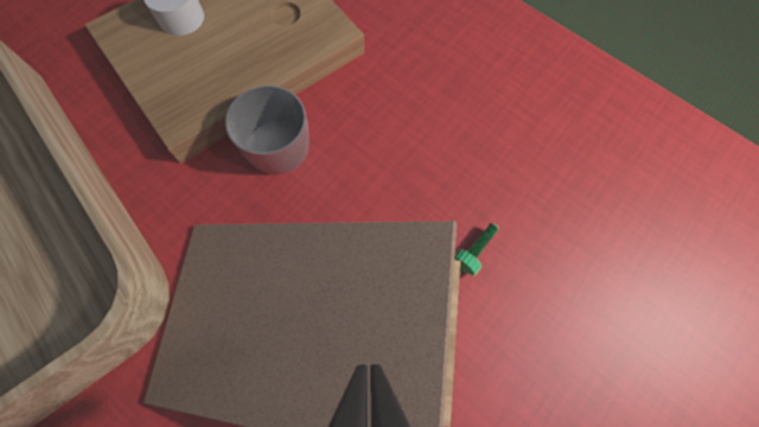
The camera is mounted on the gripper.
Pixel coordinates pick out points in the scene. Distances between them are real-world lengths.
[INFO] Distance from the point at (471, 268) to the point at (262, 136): 18.4 centimetres
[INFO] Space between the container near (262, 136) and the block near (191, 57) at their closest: 0.6 centimetres
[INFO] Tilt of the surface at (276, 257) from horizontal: 24 degrees
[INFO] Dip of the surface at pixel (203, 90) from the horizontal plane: 0 degrees
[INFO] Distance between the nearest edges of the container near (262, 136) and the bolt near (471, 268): 12.9 centimetres
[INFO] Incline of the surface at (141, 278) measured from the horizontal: 90 degrees
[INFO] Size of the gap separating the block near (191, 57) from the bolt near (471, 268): 17.7 centimetres
